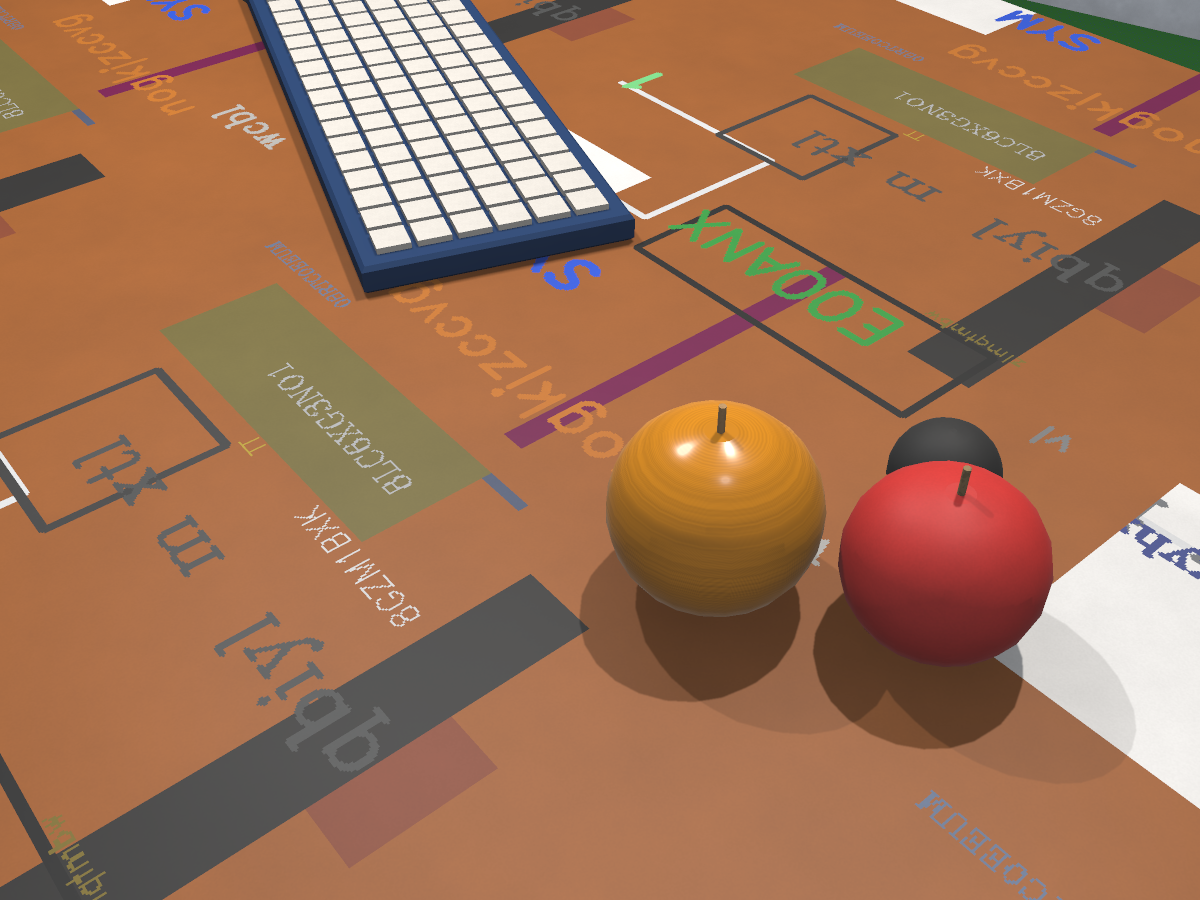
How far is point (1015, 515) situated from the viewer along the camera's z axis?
37.5 cm

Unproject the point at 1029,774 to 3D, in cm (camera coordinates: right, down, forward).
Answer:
(12.8, 9.7, 37.4)

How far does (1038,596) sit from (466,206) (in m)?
0.329

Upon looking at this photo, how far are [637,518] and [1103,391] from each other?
0.762 feet

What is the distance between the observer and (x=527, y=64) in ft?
2.440

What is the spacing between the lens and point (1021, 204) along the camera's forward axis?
0.620 m

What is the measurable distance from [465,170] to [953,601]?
1.158 ft

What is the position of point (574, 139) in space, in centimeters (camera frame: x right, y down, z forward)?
(-1.3, -16.0, 64.6)

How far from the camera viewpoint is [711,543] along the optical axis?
0.378m

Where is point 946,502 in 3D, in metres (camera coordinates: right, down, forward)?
(0.103, 0.016, 0.375)

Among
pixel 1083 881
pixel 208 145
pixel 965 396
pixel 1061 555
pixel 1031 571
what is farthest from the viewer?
pixel 208 145

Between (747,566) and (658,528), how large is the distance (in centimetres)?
2.9

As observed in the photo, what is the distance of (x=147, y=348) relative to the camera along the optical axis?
0.535m

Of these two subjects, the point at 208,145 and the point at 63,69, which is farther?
the point at 63,69

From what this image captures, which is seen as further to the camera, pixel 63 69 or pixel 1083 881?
pixel 63 69

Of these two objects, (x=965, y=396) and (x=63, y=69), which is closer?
(x=965, y=396)

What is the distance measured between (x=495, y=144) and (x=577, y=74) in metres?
0.124

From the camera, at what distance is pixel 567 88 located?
71.9cm

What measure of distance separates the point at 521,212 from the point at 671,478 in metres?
0.241

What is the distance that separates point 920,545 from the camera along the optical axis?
370 mm

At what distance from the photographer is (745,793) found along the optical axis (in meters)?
0.369

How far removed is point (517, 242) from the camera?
0.574 m

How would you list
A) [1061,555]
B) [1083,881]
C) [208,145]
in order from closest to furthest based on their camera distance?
[1083,881] < [1061,555] < [208,145]
